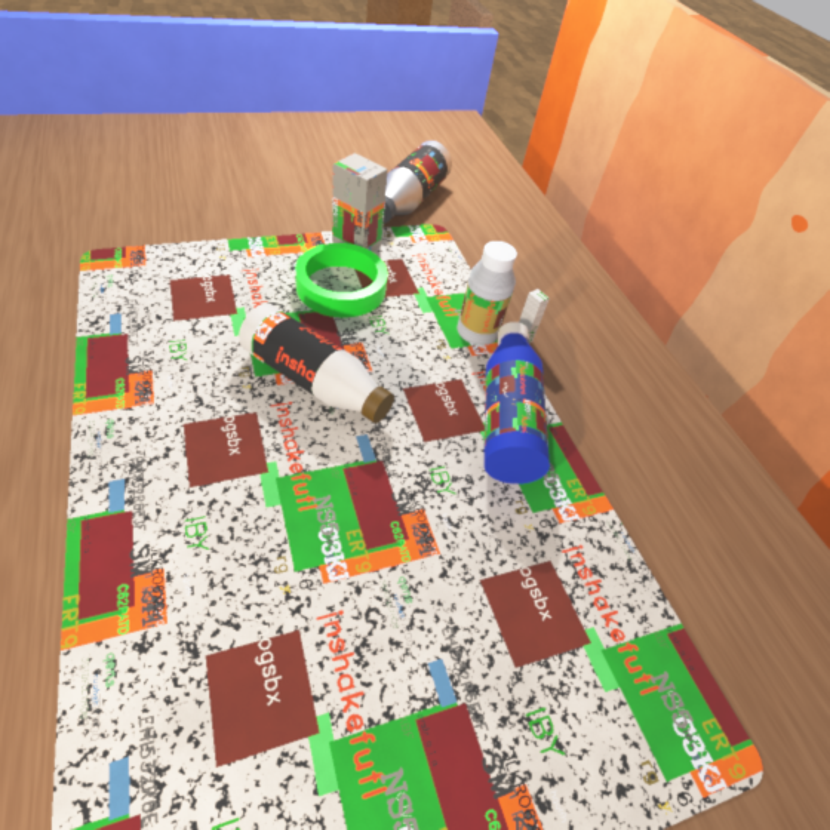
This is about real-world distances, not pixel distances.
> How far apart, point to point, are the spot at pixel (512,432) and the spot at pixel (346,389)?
0.14 meters
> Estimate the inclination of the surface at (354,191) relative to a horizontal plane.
90 degrees
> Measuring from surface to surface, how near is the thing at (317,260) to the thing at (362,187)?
0.01 meters
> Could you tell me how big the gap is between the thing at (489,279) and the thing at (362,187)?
0.14 meters
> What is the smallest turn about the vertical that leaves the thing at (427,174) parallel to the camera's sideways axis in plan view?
64 degrees
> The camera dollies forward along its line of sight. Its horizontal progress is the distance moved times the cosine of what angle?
50 degrees
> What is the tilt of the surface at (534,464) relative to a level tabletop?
90 degrees
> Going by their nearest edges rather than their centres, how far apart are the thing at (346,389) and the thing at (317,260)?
0.05 meters
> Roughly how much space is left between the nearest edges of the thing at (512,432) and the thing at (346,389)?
0.08 meters
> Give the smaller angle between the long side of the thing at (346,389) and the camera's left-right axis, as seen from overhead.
36 degrees
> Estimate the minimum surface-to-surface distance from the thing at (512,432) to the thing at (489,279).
0.01 meters
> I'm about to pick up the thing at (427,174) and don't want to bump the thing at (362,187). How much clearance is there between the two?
0.02 meters
